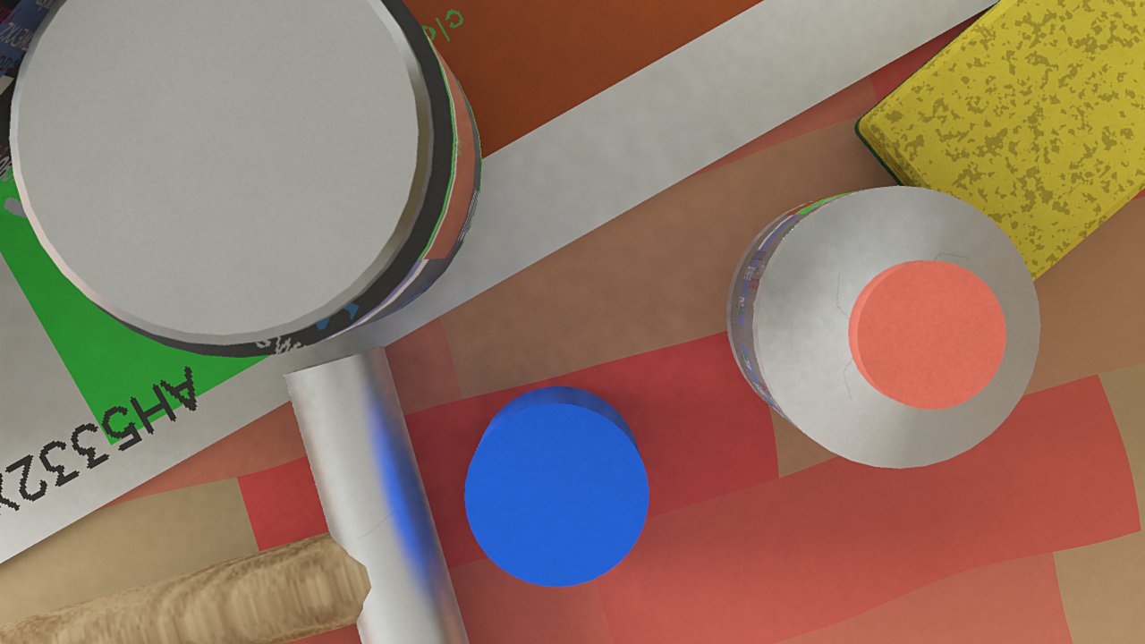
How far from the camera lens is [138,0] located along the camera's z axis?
1.197 feet

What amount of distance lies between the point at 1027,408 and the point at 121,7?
271 millimetres

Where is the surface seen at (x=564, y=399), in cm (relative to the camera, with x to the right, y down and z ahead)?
(-0.2, 1.9, 47.5)

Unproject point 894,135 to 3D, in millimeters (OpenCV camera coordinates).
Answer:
(81, -47, 492)

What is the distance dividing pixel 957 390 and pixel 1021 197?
11.5cm

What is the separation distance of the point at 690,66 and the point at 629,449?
0.370 ft

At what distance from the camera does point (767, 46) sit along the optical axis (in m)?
0.514

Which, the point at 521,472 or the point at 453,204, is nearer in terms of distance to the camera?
the point at 453,204

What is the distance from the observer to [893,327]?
39.2 centimetres

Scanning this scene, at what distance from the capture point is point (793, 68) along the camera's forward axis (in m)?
0.515

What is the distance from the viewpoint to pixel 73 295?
517 mm

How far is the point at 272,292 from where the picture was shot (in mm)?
367

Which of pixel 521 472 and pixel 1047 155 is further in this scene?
pixel 1047 155

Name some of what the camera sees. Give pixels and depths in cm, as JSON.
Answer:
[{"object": "cylinder", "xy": [556, 487], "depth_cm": 46.1}, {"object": "jar", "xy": [243, 165], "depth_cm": 36.6}]

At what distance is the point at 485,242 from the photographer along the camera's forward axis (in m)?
0.516

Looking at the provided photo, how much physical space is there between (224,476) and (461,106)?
0.140 m

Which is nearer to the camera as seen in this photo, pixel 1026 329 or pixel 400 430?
pixel 1026 329

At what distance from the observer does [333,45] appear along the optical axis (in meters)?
0.365
